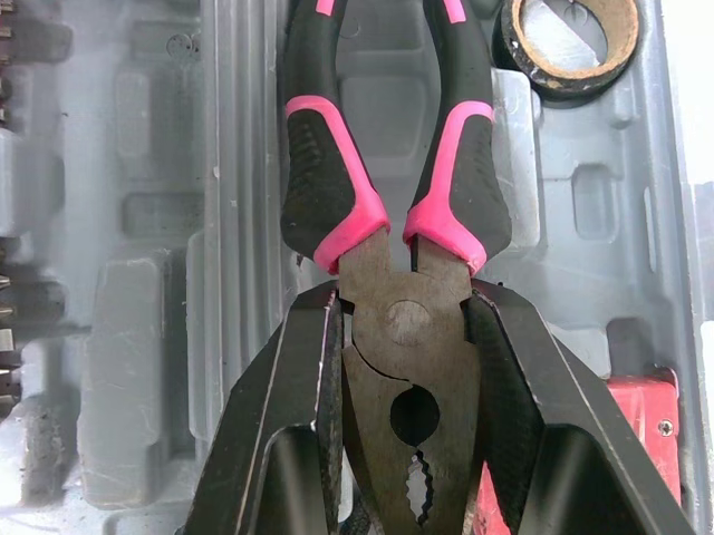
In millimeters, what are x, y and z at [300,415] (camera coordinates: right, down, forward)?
(-8, 20, 58)

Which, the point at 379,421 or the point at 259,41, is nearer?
the point at 379,421

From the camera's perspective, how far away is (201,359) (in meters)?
0.112

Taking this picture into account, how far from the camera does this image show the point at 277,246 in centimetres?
11.4

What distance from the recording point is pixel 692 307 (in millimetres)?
124

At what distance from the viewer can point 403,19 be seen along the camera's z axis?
125mm

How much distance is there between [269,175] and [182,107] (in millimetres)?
31

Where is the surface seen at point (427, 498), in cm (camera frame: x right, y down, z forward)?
(1.2, 3.9, 7.4)

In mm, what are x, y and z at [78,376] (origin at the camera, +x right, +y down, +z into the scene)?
(-72, 28, 112)

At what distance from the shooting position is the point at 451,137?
9.4cm

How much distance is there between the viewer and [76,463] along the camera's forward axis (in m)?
0.109

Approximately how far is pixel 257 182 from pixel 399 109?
0.045 metres

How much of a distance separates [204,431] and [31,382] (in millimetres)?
46

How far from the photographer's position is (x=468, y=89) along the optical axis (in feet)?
0.327

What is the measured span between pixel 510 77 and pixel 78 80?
0.118 metres

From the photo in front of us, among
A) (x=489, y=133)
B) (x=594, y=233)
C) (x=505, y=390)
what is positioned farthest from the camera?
(x=594, y=233)

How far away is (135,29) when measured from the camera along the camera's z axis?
4.64 inches

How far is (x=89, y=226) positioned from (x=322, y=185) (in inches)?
2.64

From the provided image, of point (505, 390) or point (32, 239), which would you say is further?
point (32, 239)

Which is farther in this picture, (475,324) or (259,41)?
(259,41)

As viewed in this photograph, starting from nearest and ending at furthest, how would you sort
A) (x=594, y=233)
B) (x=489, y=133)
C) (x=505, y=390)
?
(x=505, y=390)
(x=489, y=133)
(x=594, y=233)

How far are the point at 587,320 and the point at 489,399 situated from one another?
6.8 centimetres

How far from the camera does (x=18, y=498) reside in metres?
0.109
